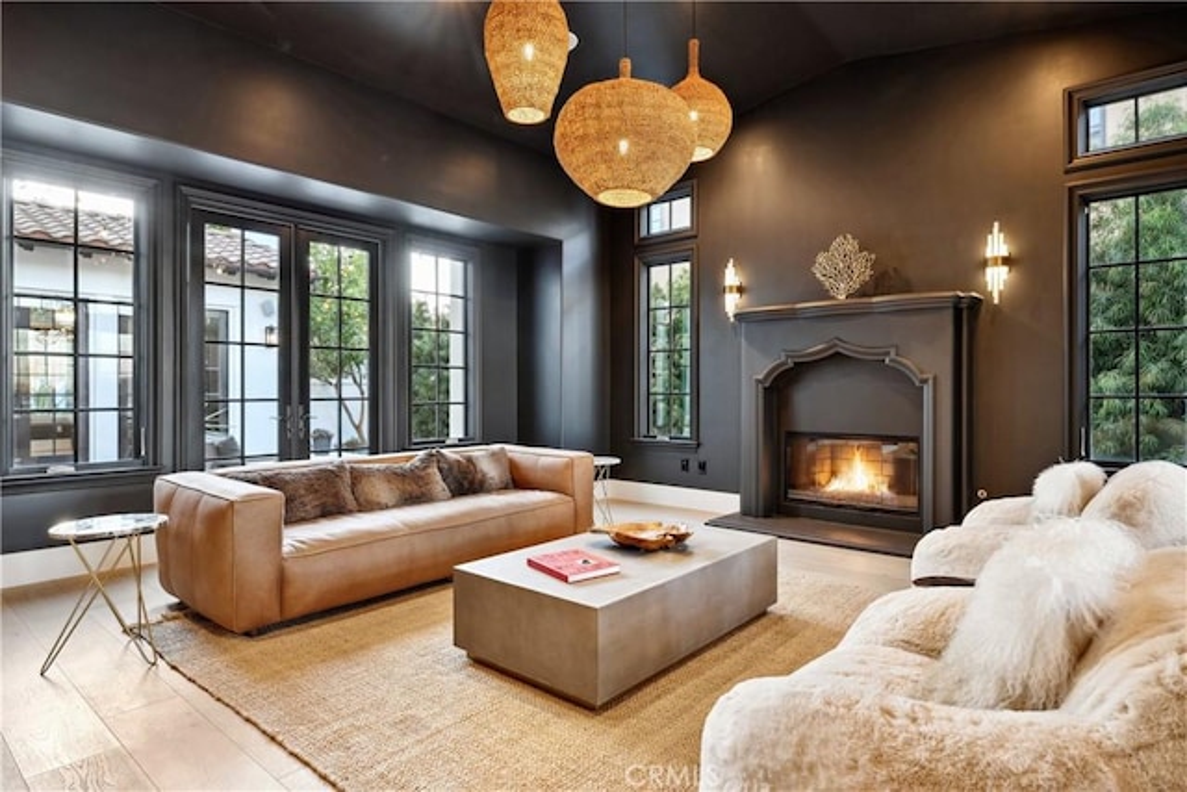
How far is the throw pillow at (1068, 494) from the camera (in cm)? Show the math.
Opposite edges: (1032, 486), (1104, 486)
Real span ≈ 25.9 cm
Span in the image = 1104 - 1032 = 72 px
Focal length ≈ 670 px
Distance = focal length · real span / span in the image = 670 · 25.9 / 72 = 241.0 cm
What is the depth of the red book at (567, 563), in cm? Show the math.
Opposite edges: (527, 565), (619, 565)
Real span ≈ 37.7 cm
Span in the image = 619 - 527 = 92 px
Distance = focal length · real span / span in the image = 670 · 37.7 / 92 = 274.6 cm
